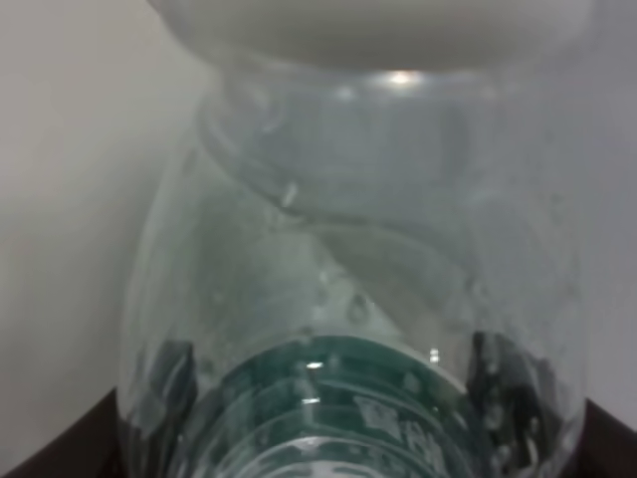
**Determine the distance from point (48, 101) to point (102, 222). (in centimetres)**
7.3

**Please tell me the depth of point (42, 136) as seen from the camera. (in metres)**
0.279

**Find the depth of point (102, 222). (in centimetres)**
26.4

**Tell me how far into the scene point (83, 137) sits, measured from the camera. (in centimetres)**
28.6

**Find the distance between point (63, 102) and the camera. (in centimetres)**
29.3

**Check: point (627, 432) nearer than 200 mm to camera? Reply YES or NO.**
YES

